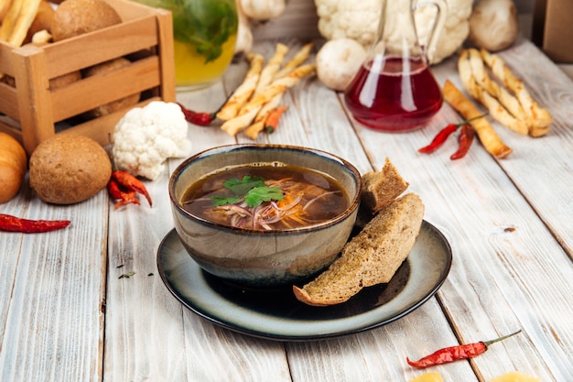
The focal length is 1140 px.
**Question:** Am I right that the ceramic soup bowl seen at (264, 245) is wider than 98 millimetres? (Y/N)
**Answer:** Y

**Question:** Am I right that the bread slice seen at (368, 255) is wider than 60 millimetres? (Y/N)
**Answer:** N

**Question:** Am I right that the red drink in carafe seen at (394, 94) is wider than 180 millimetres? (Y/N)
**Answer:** N

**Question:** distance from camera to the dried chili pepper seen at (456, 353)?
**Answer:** about 80.7 centimetres

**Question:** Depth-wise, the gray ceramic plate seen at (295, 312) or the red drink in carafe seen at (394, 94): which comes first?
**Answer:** the gray ceramic plate

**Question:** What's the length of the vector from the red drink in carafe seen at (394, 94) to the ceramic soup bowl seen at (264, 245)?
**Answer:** about 41.1 centimetres

